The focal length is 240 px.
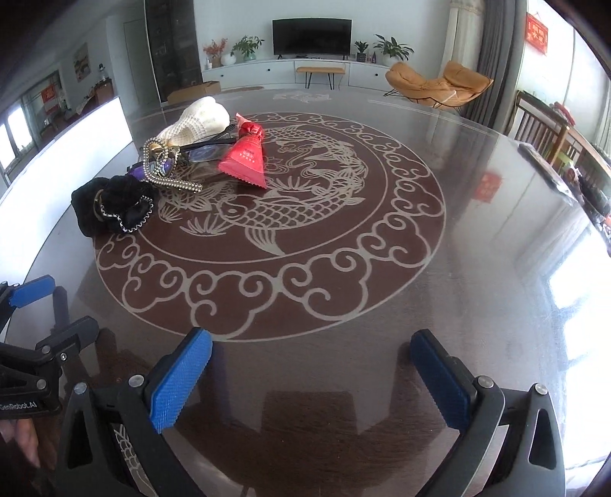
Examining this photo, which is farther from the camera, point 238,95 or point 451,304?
point 238,95

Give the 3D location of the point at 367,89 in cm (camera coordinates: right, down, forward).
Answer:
(63.4, -189.7, 201.8)

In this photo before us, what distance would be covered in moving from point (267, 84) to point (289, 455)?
2983mm

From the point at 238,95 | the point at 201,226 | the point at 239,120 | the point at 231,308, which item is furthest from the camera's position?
the point at 238,95

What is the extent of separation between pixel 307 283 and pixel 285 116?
0.277 metres

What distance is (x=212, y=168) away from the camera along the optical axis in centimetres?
20.9

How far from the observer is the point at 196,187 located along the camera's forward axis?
17.2cm

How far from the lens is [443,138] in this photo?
0.277 meters

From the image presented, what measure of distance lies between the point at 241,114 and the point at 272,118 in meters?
0.066

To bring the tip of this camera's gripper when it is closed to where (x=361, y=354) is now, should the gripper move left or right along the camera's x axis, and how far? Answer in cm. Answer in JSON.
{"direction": "right", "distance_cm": 2.5}

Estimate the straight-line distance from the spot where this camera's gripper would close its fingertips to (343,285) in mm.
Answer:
30

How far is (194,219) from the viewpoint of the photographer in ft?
0.541

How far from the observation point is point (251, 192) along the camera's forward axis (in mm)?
182

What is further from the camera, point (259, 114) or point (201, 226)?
point (259, 114)

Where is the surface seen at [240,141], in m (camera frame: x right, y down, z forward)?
(-0.062, -0.108, 0.184)

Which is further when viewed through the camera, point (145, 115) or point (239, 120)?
point (145, 115)

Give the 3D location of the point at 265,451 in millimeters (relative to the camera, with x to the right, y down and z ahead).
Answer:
(-20, 86, 80)

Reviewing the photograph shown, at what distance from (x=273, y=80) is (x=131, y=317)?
9.455 ft

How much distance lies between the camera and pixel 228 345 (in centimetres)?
11.1

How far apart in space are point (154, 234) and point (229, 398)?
13.7 cm

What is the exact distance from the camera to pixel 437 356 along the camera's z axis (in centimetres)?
8.1

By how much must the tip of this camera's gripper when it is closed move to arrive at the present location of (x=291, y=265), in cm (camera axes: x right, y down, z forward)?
(-1.2, -3.4, 1.1)

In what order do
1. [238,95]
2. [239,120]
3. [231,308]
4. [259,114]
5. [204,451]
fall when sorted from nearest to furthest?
1. [204,451]
2. [231,308]
3. [239,120]
4. [259,114]
5. [238,95]

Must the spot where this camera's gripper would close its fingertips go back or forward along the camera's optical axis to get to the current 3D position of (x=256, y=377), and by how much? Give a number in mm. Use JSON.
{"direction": "back", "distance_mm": 27}

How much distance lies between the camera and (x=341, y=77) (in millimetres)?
1945

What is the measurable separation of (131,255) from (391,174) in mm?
236

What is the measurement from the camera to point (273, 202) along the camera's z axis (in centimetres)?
17.4
